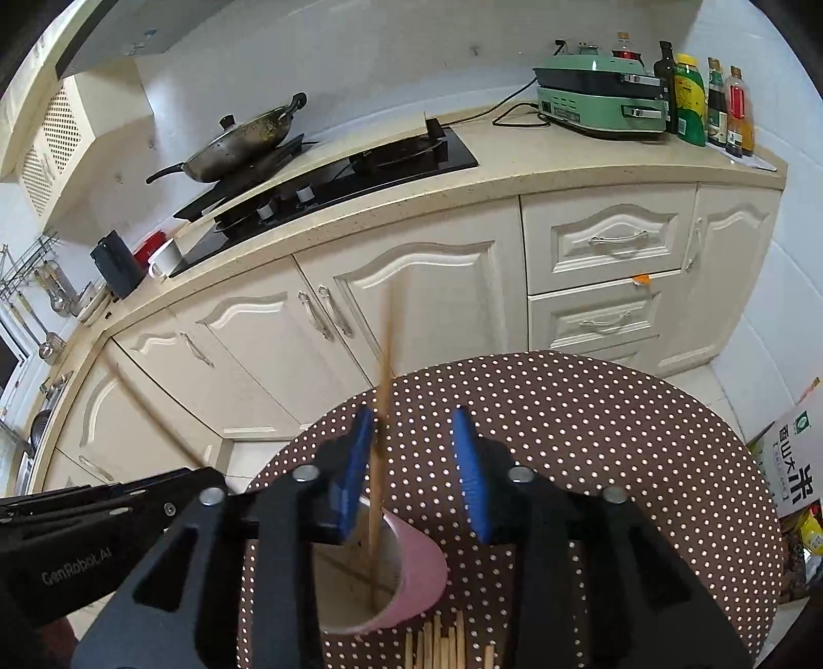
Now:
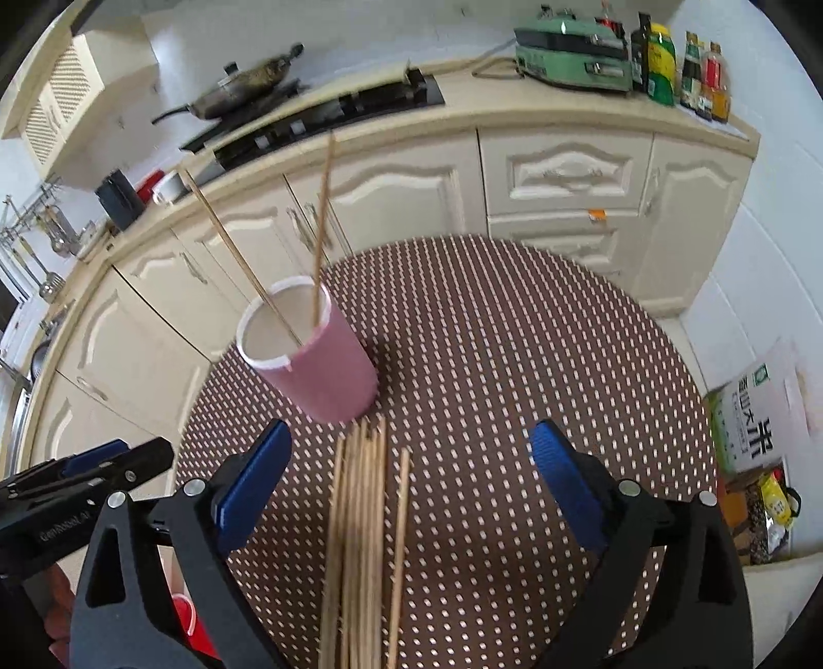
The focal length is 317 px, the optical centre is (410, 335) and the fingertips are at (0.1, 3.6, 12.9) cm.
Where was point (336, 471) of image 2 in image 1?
[408, 664]
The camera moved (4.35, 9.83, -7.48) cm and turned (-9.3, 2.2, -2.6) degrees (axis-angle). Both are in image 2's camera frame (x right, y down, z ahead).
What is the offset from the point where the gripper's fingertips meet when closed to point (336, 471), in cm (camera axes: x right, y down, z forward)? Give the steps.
Match in image 1: (408, 664)
Lens distortion: too large to triangulate
Estimated depth ≈ 24.3 cm
Right of the camera ≈ -6.2 cm
Down from the camera ≈ 11.3 cm
Offset = (right, down, depth) - fingertips = (-6.2, 11.3, 24.3) - (0.1, 3.6, 12.9) = (-6.3, 7.7, 11.4) cm
Would the fingertips close on that exact spot? no
